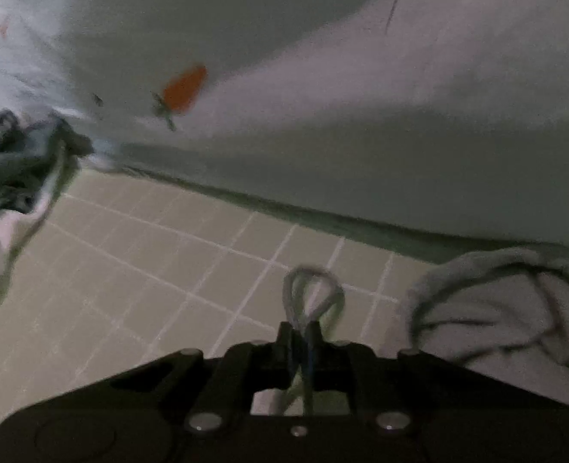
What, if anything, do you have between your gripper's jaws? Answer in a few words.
A looped grey cord
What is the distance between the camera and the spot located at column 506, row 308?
around 14.2 cm
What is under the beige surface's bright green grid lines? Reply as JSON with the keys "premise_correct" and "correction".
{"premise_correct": false, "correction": "The grid lines on the beige surface are whitish, not bright green."}
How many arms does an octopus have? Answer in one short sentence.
An octopus has eight arms.
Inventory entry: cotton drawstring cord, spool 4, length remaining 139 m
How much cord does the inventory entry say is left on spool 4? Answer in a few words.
139 m
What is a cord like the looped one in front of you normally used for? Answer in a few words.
Tying or tightening something
